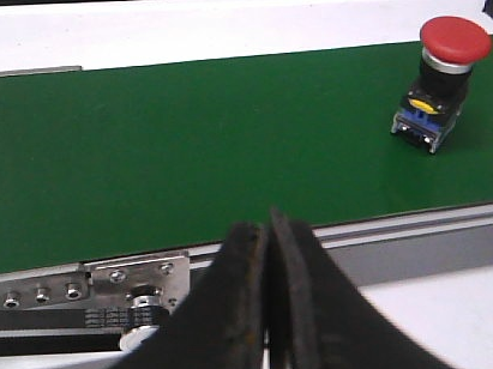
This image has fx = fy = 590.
Would a small pan to the right move the red button near (454, 38) closer to the edge of the picture?
(A) no
(B) yes
A
If the image centre were the origin and the x-axis pointed left, would the red button near (454, 38)'s x value be negative or positive?
(A) negative
(B) positive
A
